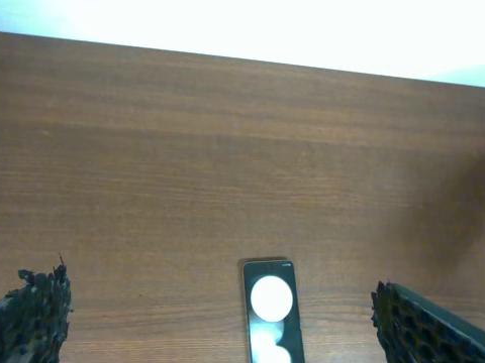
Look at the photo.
Query: what's the in-plane offset to the phone at <274, 331> from the tool tip's line
(in cm)
Result: right 5.8 and down 28.3
Query: What's the approach-axis offset to the phone at <274, 331> from the fingertips? (in cm) Leave out the unit.
Result: 22.0
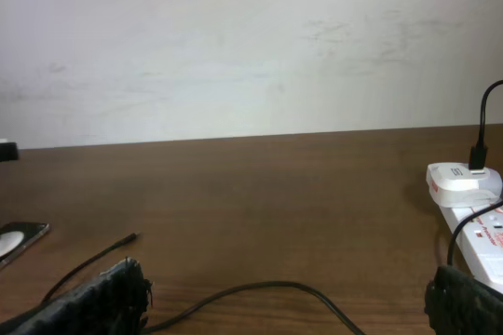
Query: What's the approach-axis offset to the white adapter at <463, 187> from the fingertips? (in cm) Leave out the unit.
Result: 21.8
